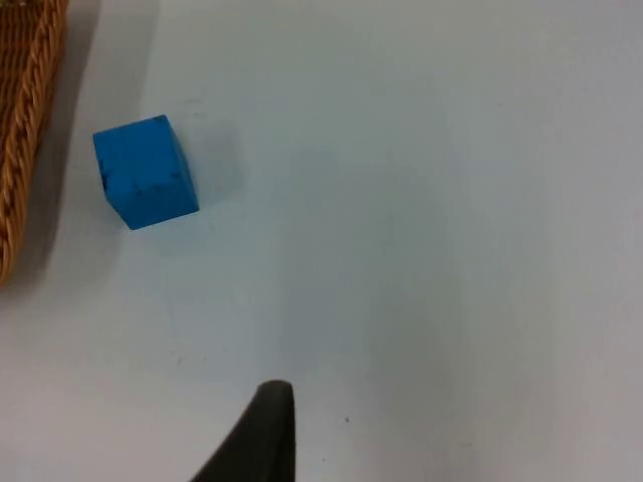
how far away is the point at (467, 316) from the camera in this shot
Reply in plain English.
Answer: About 395 mm from the camera.
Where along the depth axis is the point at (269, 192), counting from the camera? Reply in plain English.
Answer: Approximately 434 mm.
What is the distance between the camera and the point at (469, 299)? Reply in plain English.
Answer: It's about 399 mm away.
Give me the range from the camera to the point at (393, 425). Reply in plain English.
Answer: That's 370 mm.
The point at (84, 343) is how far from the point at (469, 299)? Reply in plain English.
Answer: I get 250 mm.
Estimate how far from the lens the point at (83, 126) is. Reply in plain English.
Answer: Maybe 461 mm.
